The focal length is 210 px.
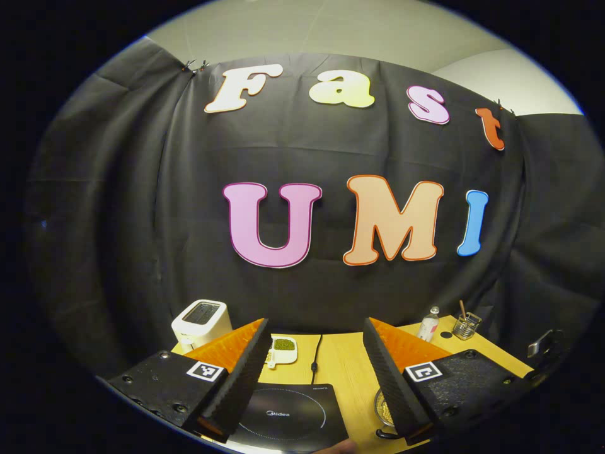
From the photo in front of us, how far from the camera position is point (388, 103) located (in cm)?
52.2

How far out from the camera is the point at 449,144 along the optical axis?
524mm

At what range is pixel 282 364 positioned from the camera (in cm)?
46.8

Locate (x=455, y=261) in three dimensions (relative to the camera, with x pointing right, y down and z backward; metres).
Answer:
(0.575, 0.150, -0.592)

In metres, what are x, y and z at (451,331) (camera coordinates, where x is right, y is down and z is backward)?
(0.586, 0.477, -0.534)

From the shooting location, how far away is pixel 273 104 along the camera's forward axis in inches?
21.67

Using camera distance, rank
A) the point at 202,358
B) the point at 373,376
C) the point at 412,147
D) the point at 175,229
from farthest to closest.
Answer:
1. the point at 175,229
2. the point at 412,147
3. the point at 373,376
4. the point at 202,358

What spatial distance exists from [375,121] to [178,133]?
0.703 meters

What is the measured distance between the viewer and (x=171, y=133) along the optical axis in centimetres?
57.1

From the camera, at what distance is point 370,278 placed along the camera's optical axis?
609 millimetres

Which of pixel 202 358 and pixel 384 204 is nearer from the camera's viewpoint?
pixel 202 358

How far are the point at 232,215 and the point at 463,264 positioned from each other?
2.870 ft

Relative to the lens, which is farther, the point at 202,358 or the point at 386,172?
the point at 386,172

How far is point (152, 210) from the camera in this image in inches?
23.15

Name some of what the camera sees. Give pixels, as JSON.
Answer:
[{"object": "cooktop", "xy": [292, 415]}, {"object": "pot", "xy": [382, 410]}]

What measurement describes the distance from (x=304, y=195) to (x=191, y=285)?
55.5cm

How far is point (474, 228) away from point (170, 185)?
1142 mm

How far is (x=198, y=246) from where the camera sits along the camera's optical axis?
62.2cm
